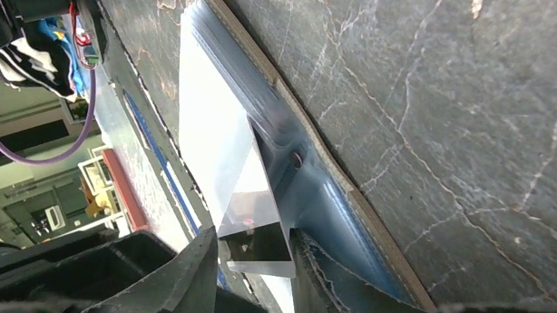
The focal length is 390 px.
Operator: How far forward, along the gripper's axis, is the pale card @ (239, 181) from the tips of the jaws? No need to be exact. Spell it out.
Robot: two centimetres
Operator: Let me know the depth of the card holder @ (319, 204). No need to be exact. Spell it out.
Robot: thirteen centimetres
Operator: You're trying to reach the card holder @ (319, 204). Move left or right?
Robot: right
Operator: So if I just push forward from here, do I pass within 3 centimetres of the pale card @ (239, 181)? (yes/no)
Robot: yes
